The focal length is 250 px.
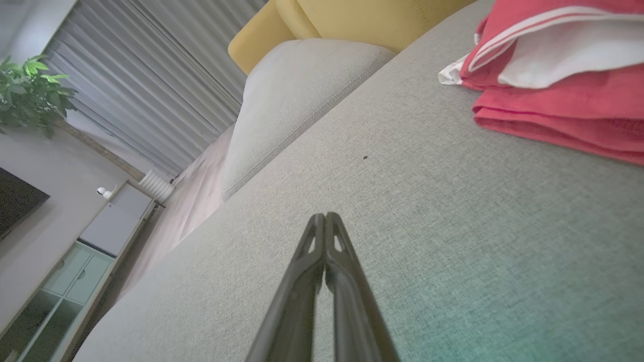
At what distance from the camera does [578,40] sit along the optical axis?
112 mm

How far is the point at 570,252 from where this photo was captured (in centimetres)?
10.5

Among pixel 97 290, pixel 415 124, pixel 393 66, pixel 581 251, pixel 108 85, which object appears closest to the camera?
pixel 581 251

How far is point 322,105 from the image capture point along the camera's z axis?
551 mm

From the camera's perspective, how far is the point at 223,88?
3297 millimetres

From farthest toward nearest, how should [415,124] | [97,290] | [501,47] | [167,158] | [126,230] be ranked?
[167,158]
[126,230]
[97,290]
[415,124]
[501,47]

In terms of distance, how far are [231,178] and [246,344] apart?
1.680ft

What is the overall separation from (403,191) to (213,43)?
370.0cm

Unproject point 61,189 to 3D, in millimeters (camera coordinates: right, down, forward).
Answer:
(-2544, -118, 2322)

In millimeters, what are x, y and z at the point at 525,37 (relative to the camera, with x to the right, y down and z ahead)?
(122, -98, 143)

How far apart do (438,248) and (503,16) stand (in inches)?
5.74

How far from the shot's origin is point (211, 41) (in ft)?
9.815

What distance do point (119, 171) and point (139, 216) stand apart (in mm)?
951

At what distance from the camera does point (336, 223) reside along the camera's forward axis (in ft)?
0.321

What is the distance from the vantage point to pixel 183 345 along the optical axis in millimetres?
229

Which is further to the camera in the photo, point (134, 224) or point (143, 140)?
point (143, 140)

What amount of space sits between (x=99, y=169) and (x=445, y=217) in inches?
149.31

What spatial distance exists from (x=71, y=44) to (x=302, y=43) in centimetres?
338.4

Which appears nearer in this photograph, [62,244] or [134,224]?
[62,244]

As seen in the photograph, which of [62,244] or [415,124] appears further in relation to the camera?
[62,244]

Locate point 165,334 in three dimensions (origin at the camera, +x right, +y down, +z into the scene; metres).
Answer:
(-0.168, 0.143, 0.262)

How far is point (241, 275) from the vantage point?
237 mm

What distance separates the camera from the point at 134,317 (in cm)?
35.8
